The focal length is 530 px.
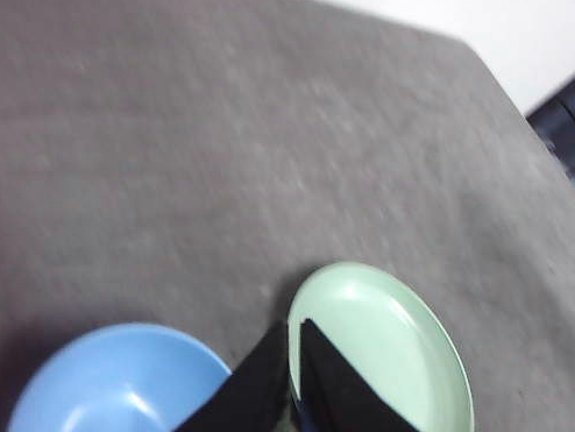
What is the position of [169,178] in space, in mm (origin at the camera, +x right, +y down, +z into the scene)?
(-105, -33, 471)

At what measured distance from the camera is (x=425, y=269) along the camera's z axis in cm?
60.2

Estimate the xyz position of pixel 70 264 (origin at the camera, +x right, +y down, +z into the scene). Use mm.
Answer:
(-154, 35, 379)

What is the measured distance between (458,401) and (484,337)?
124 mm

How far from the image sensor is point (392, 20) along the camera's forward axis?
3.146 feet

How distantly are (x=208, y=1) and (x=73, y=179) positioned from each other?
0.352 meters

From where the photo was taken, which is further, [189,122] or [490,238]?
[490,238]

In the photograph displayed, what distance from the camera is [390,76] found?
0.834 m

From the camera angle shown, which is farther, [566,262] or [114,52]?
[566,262]

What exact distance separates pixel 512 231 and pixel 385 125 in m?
0.241

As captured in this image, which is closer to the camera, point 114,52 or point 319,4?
point 114,52

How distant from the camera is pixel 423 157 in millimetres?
744

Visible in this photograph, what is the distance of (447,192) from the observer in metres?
0.726

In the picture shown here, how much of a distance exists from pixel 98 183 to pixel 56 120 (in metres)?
0.066

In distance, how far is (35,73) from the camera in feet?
1.494

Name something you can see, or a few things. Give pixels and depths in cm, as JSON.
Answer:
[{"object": "green plate", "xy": [397, 361], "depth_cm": 48.5}, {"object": "blue bowl", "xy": [106, 409], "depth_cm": 33.9}]

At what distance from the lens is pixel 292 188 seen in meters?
0.555

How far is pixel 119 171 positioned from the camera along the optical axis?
0.446 metres
